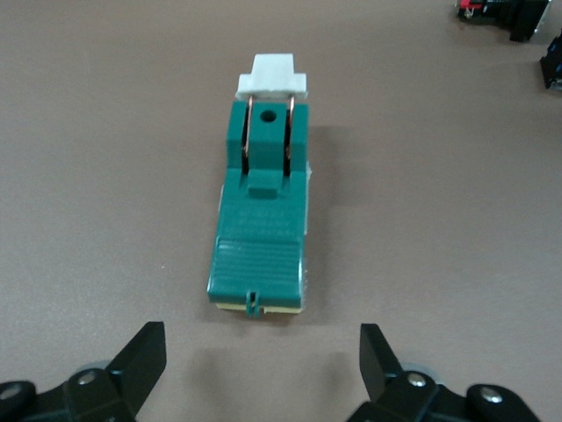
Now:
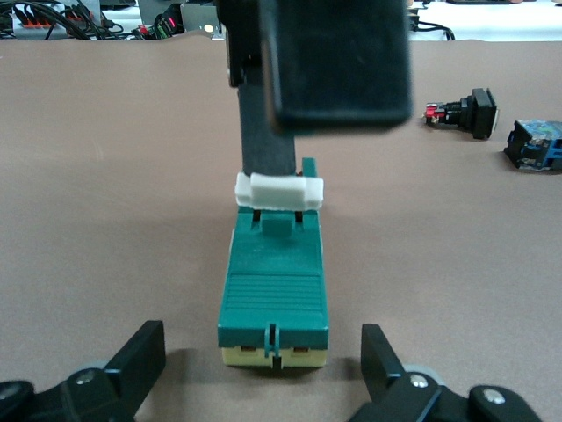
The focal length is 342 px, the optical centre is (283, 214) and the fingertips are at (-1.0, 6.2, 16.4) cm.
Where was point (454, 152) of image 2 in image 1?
[480, 61]
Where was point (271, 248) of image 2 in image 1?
[257, 212]
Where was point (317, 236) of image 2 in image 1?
[302, 198]
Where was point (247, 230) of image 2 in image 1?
[234, 191]
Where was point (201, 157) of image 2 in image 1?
[196, 67]
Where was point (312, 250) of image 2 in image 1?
[294, 215]
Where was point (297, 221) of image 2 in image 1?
[284, 177]
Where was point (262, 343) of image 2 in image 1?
[245, 305]
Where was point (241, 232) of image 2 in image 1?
[228, 193]
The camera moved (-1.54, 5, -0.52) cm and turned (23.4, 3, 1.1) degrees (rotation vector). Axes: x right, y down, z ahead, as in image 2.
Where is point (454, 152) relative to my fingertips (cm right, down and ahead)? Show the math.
In image 1: (480, 61)
Lens distortion: small
With the camera's turn undone = (480, 61) rotated by (-23.4, -3, -1.1) degrees = (440, 209)
Parallax in y = 209 - 152 = 57 px
Pixels from centre = 209 - 214 = -5 px
Depth = (focal length * move down - pixels from centre * move ahead) / parallax = (342 * 5 - (-5) * (-0.52)) / 57 = (1710 - 2.6) / 57 = 1707.4 / 57 = 30.0 cm
Right of the camera = (x - centre x) * depth / focal length = (454 - 283) * 30.0 / 342 = 15.0 cm
Down from the camera = (y - centre y) * depth / focal length = (152 - 214) * 30.0 / 342 = -5.4 cm
Offset = (right, down, depth) - fingertips = (15.0, -5.4, 30.0) - (-1.0, 6.2, 16.4) = (16.0, -11.6, 13.6) cm
Between the fingers? no
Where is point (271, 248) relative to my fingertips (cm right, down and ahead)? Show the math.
In image 1: (257, 212)
Lens distortion: small
With the camera's turn undone = (257, 212) rotated by (-23.4, -3, -1.1) degrees = (237, 361)
Parallax in y = 361 - 248 = 113 px
Pixels from centre = 361 - 214 = 147 px
Depth = (focal length * move down - pixels from centre * move ahead) / parallax = (342 * 5 - 147 * (-0.52)) / 113 = (1710 - (-76.44)) / 113 = 1786.44 / 113 = 15.8 cm
Right of the camera = (x - centre x) * depth / focal length = (271 - 283) * 15.8 / 342 = -0.6 cm
Down from the camera = (y - centre y) * depth / focal length = (248 - 214) * 15.8 / 342 = 1.6 cm
Offset = (right, down, depth) - fingertips = (-0.6, 1.6, 15.8) - (-1.0, 6.2, 16.4) = (0.4, -4.6, -0.6) cm
Between the fingers? no
